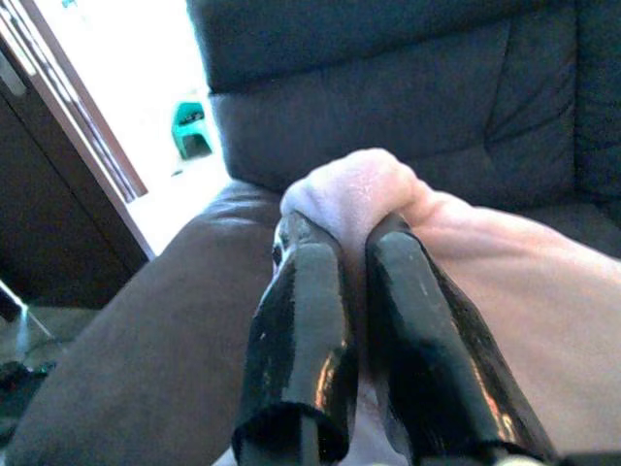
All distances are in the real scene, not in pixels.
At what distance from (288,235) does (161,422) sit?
41.5 centimetres

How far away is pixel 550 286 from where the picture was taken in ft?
0.31

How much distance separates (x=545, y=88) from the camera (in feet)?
1.99

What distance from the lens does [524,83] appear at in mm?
609

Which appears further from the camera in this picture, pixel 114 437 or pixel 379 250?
pixel 114 437

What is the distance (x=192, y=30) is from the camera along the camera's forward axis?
703 millimetres

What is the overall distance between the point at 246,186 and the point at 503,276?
75.7 centimetres

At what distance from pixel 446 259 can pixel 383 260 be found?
0.04 meters

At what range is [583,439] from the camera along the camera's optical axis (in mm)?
76

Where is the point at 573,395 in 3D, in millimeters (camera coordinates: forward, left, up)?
(81, -55, -34)

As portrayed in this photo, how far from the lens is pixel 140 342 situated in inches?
19.55

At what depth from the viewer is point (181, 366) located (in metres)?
0.46

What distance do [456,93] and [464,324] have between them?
26.04 inches

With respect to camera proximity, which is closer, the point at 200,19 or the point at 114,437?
the point at 114,437

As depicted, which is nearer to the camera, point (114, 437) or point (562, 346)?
point (562, 346)

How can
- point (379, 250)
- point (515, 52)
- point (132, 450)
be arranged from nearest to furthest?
1. point (379, 250)
2. point (132, 450)
3. point (515, 52)

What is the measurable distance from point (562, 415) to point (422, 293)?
0.153ft

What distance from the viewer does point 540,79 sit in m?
0.60

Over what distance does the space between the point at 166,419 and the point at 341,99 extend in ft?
1.83

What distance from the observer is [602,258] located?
96 mm

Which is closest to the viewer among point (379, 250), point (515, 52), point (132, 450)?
point (379, 250)

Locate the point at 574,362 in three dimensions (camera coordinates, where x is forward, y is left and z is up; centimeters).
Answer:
(8.5, -5.8, -2.9)

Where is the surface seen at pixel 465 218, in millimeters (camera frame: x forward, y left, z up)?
(109, -44, 3)
